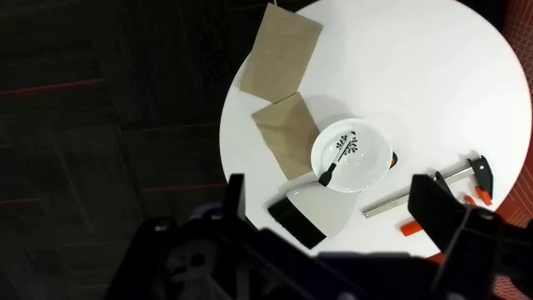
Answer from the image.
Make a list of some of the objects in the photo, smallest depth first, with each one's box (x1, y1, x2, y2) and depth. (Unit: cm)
brown paper bag: [240, 4, 323, 103]; 54.9 cm
white bowl: [311, 118, 393, 193]; 60.3 cm
brown paper bag: [252, 92, 319, 180]; 60.7 cm

